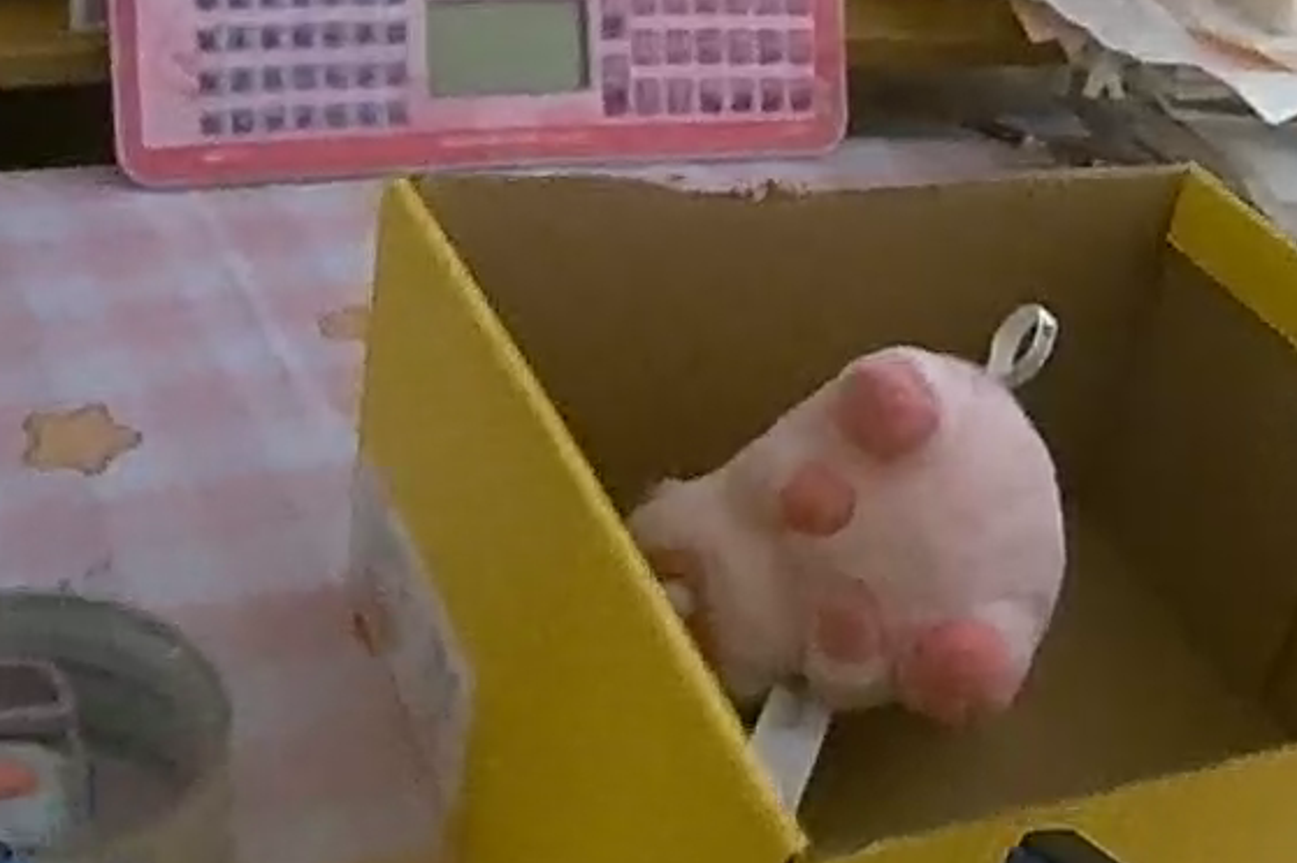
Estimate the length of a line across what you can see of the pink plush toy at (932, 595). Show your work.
Actual size ≈ 8.2 cm
Edges: (806, 395), (1005, 711)
Size in the image = √((1005 − 806)² + (711 − 395)²) = 373 px
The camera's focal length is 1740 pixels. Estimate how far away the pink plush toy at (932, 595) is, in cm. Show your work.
Distance = focal length × actual size ÷ size in the image = 1740 × 8.2 ÷ 373 = 38.3 cm
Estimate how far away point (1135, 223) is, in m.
0.465
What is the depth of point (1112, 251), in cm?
46.7
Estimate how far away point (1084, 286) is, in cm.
47.0
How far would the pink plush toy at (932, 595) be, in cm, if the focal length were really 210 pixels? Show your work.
Distance = focal length × actual size ÷ size in the image = 210 × 8.2 ÷ 373 = 4.6 cm
